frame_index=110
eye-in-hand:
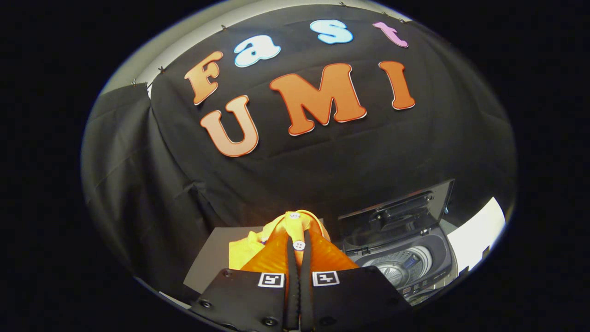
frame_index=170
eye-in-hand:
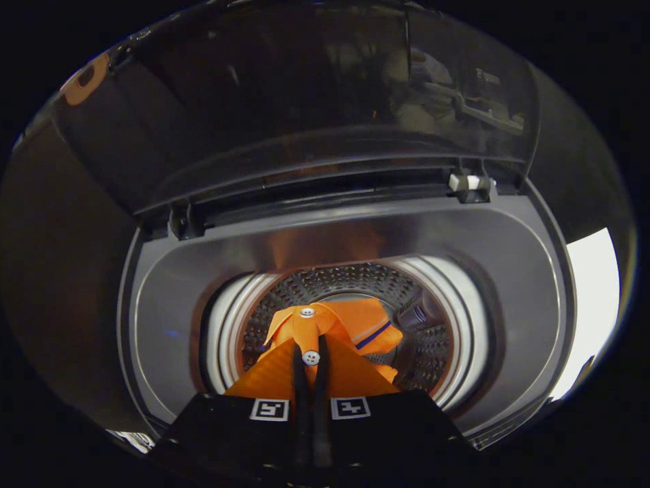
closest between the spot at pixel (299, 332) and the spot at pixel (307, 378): the spot at pixel (307, 378)
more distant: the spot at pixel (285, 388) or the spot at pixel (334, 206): the spot at pixel (334, 206)
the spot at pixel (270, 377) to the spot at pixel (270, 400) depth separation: 0.023 metres
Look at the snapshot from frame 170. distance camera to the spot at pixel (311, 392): 0.080 metres
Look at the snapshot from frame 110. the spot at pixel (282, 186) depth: 0.830 metres
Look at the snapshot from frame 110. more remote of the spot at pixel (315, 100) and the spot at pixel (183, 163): the spot at pixel (183, 163)
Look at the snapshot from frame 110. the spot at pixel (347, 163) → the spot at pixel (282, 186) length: 0.383 metres
